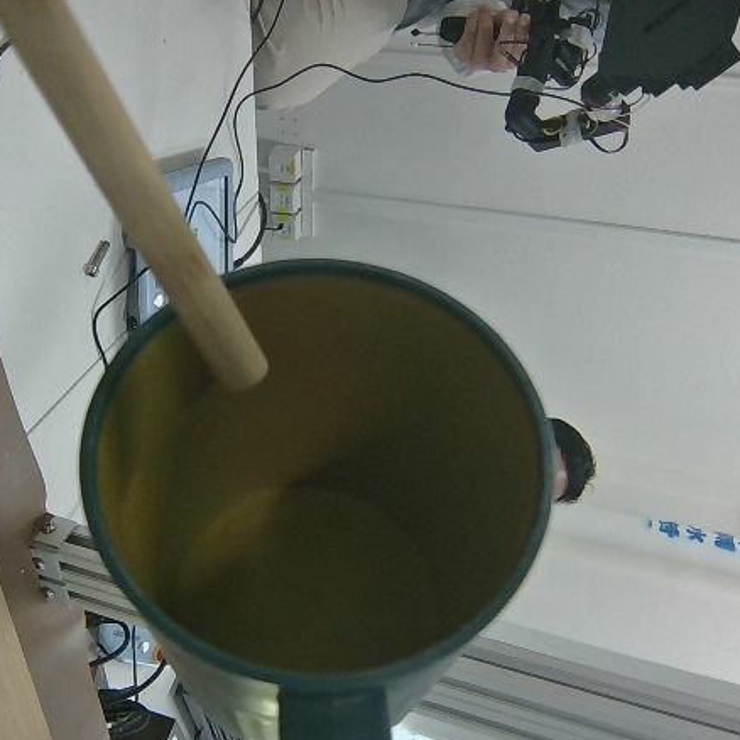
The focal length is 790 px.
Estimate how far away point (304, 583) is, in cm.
17.7
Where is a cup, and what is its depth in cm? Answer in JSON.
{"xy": [308, 551], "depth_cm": 18.1}
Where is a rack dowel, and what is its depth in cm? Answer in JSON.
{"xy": [130, 179], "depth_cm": 11.7}
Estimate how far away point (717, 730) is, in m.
0.43
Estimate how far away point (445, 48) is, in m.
1.10
